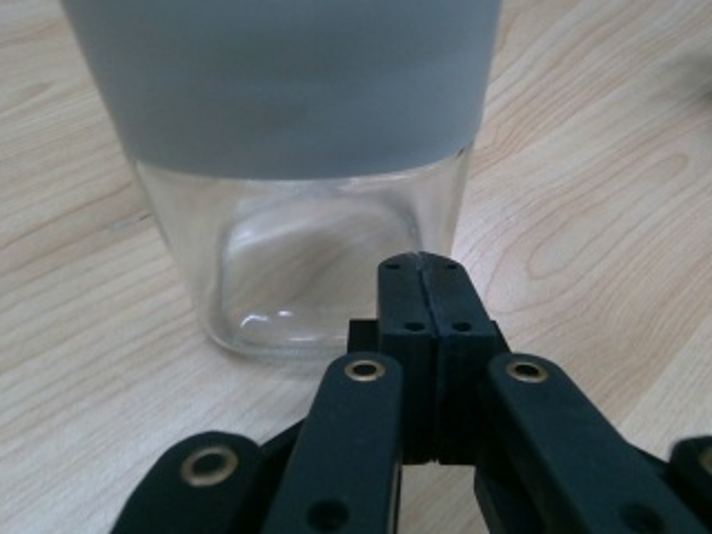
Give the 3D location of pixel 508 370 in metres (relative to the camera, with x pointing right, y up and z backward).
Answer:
(0.023, -0.016, -0.074)

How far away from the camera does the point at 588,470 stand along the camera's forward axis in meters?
0.052

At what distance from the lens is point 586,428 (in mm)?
60

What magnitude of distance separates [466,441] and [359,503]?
0.131 feet

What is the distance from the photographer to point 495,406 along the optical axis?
0.069 meters

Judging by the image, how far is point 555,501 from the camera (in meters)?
0.051

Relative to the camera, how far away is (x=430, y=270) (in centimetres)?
11.7

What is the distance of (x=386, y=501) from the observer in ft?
0.163

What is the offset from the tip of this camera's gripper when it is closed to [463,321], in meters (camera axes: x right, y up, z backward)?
(0.006, -0.002, 0.028)

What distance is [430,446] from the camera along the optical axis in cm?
8.4

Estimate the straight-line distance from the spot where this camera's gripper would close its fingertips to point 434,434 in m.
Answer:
0.036

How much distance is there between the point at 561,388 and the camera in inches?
2.70

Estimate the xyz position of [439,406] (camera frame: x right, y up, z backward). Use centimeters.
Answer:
(1.4, -2.4, -8.3)

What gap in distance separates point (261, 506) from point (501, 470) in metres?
0.035

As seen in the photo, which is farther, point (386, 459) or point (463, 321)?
point (463, 321)

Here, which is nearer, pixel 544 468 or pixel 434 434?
pixel 544 468

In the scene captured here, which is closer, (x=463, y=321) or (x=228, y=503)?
(x=228, y=503)

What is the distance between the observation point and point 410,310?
0.296 ft

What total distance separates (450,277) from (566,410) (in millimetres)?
50

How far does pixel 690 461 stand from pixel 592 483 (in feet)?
0.048

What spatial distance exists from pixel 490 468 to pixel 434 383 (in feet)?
0.053

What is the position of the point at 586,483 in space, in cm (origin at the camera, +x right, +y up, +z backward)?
(2.5, -2.3, -5.0)

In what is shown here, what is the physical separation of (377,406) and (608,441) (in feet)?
0.095
